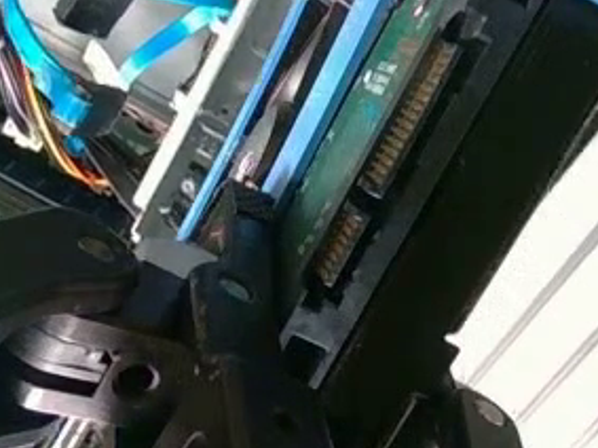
In terms of distance to the camera, which is greater: point x=28, y=430 or point x=525, y=353?
point x=525, y=353
In terms of distance to the camera, which is greater: point x=170, y=423 or point x=167, y=206?
point x=167, y=206
In terms of distance to the camera, which is greater: point x=288, y=381 or point x=364, y=294?
point x=364, y=294
Point x=11, y=225 is how far from the camera (metres)?
0.104
how far is point x=364, y=294 from point x=28, y=430 in real life
[metres]
0.049
